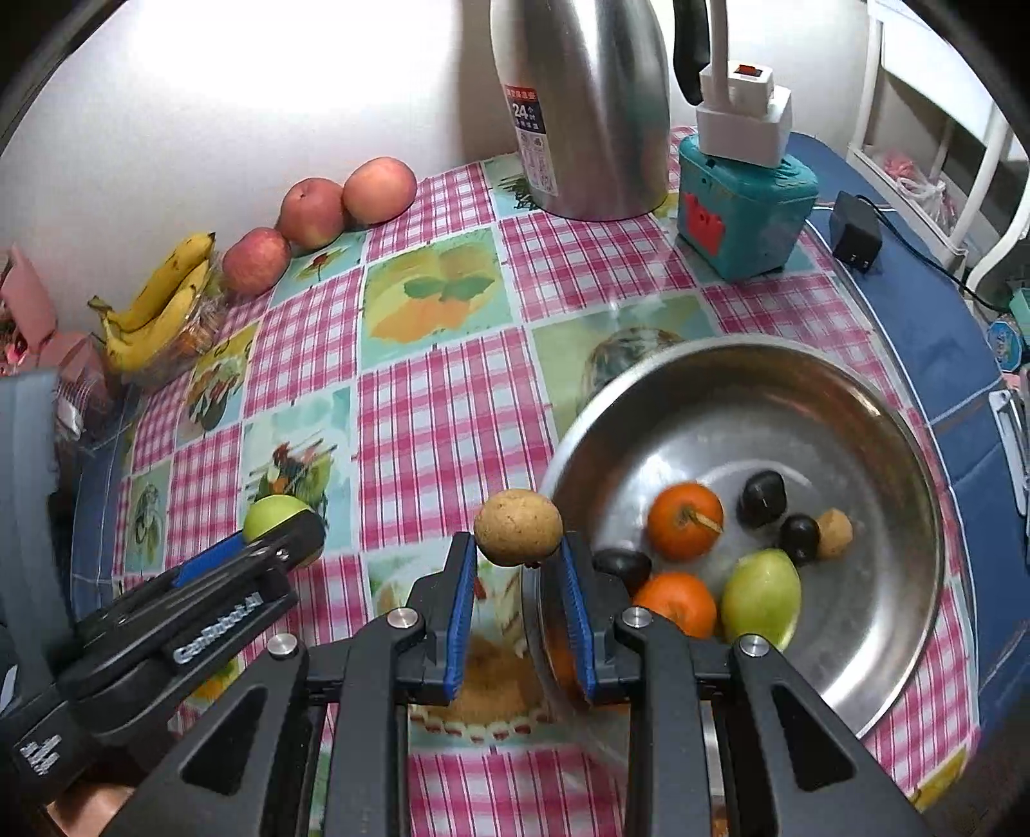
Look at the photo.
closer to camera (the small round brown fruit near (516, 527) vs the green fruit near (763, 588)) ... The small round brown fruit.
